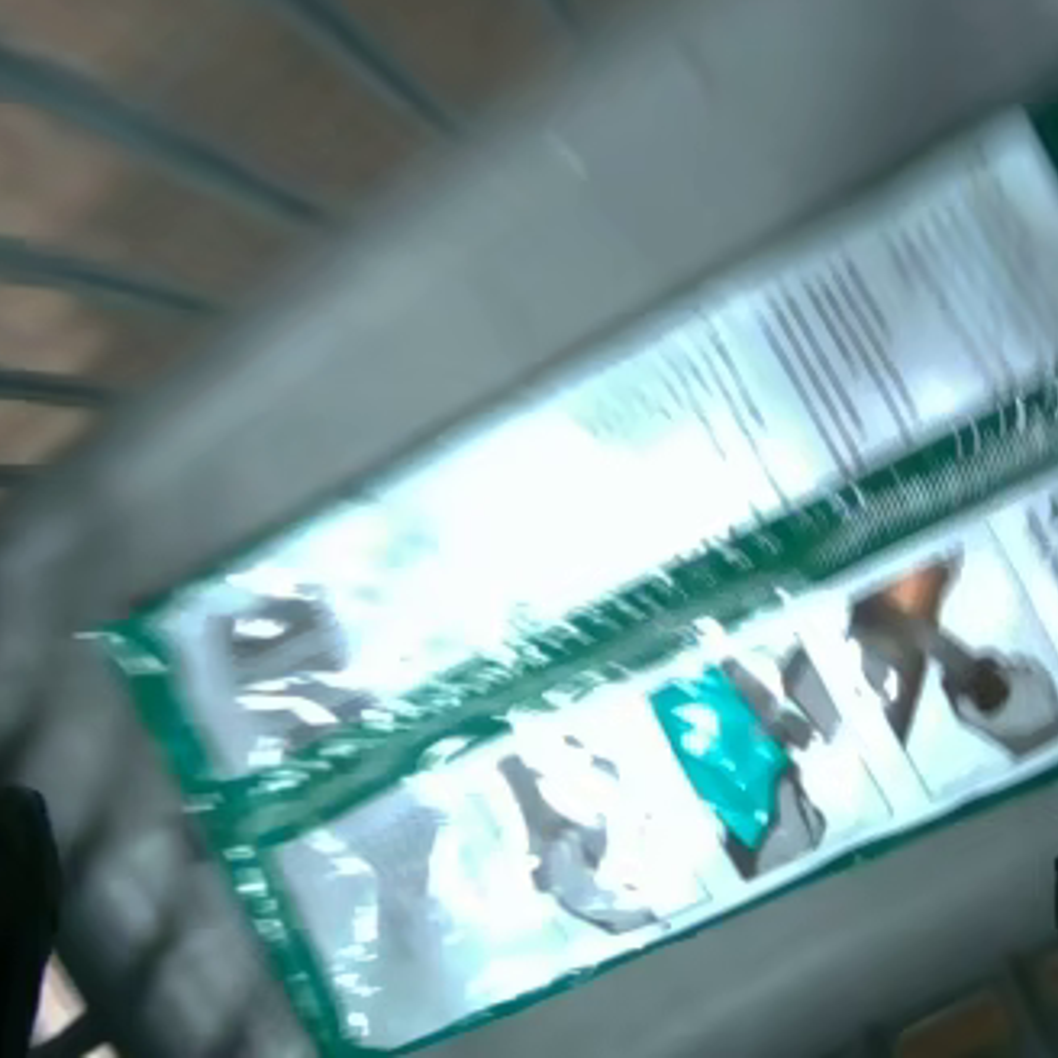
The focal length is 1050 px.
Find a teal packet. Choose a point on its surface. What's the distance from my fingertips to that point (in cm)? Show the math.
Where the fingertips would meet: at (537, 849), depth ≈ 9.5 cm
Teal packet: at (1040, 472), depth ≈ 23.3 cm
Forward = object depth − fingertip depth = 23.3 − 9.5 = 13.8 cm
Right of the fingertips ≈ 11.1 cm
Down from the fingertips ≈ -3.5 cm
Distance = √(forward² + right² + down²) = √(13.8² + 11.1² + (-3.5)²) = 18.1 cm
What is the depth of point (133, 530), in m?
0.287
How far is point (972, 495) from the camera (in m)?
0.236
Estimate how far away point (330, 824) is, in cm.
27.6
